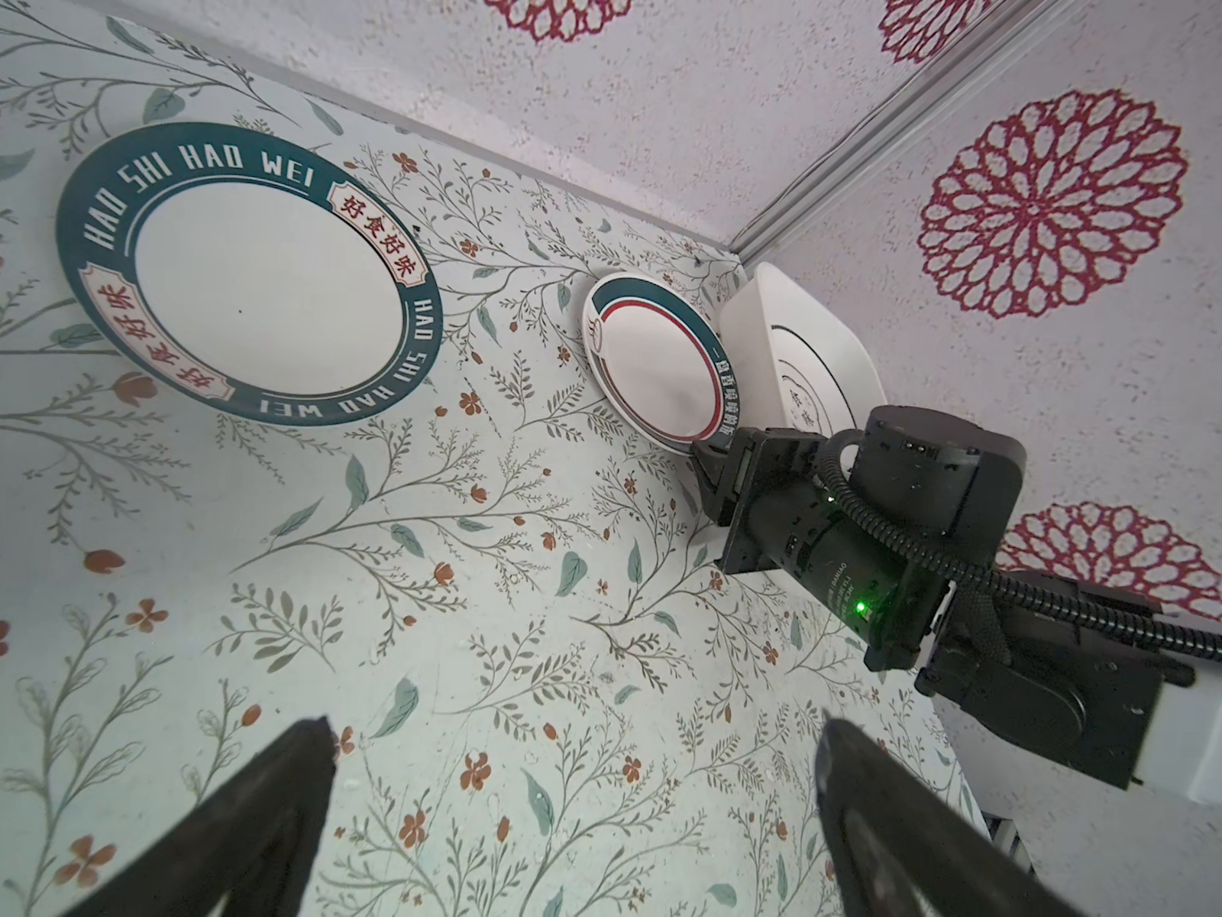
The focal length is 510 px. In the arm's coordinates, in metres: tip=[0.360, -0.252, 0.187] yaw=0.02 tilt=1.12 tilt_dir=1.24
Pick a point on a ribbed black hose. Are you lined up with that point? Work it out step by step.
Ribbed black hose: at (1142, 632)
Going straight down, the gripper lands at: (335, 766)
Offset right in the image: about 0.262 m
Offset up in the image: about 0.045 m
Image right, in the arm's axes = (cos(yaw), sin(yaw)) = (cos(0.02), sin(0.02)) = (1.000, 0.020)
Image up, in the arm's axes = (-sin(yaw), cos(yaw)) = (-0.020, 1.000)
Move = offset right * image right + offset up * image up = 0.262 * (1.000, 0.020) + 0.045 * (-0.020, 1.000) = (0.261, 0.050) m
Target = tip + move = (0.360, -0.252) + (0.261, 0.050) = (0.621, -0.202) m
Length of the move = sqrt(0.261^2 + 0.050^2) = 0.266 m
Lined up (within 0.02 m)? 0.266 >= 0.02, so no
